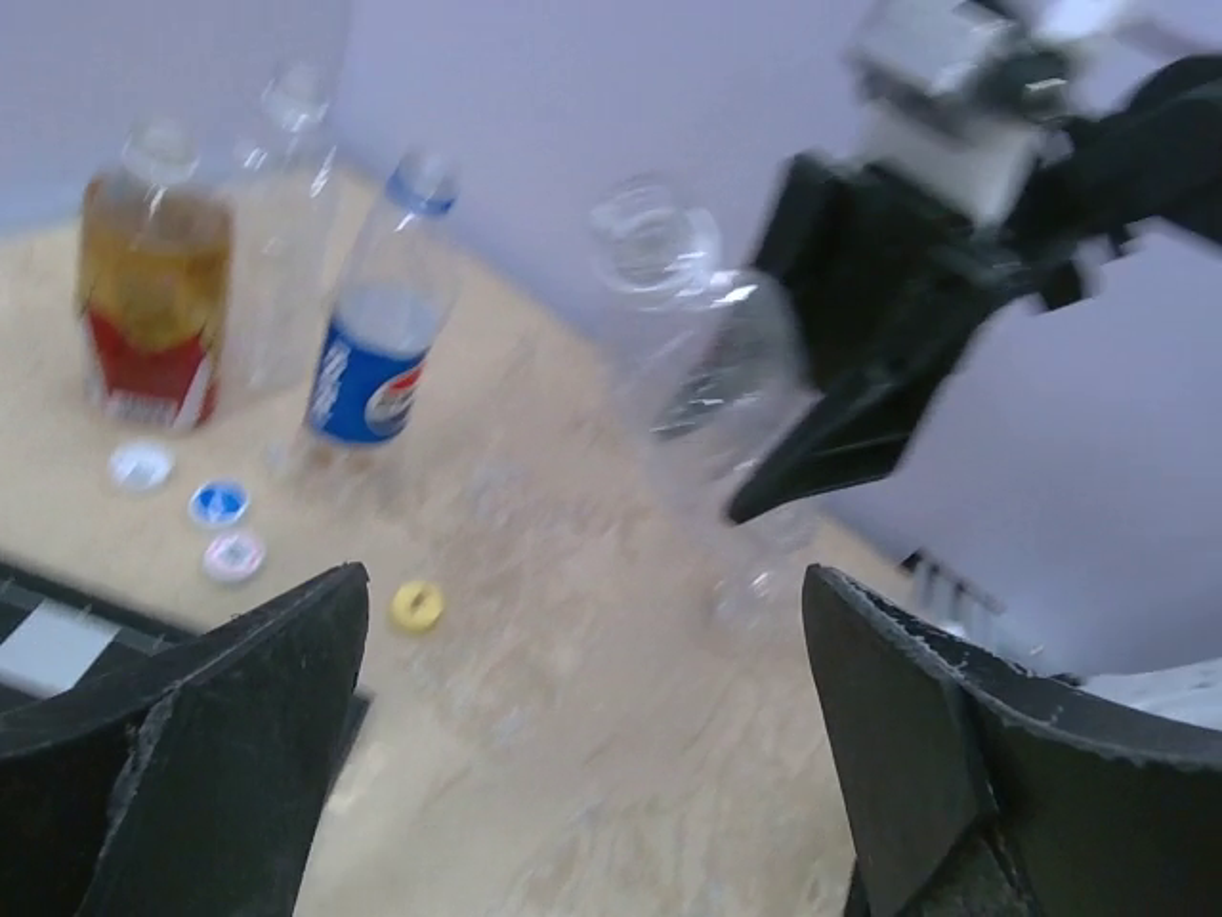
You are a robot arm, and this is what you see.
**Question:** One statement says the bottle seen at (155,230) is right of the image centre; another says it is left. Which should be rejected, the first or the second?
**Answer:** the first

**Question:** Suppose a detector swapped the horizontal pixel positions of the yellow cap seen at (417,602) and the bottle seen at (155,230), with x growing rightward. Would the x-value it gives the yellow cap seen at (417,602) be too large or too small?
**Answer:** too small

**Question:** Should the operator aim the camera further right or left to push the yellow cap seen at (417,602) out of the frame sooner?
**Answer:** right

